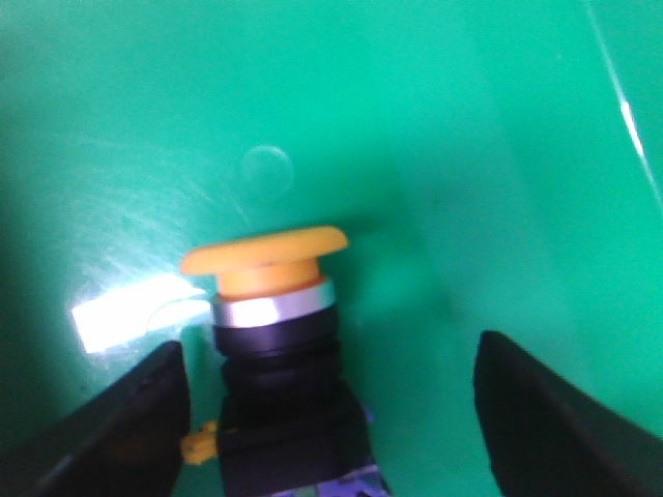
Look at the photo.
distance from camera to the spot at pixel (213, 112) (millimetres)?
135 mm
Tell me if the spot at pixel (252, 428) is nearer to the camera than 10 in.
yes
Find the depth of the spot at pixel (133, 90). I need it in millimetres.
133 mm
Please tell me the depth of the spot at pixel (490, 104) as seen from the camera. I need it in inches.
5.8 in
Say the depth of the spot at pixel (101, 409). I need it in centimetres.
8.4 cm
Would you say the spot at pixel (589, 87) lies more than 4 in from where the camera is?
yes
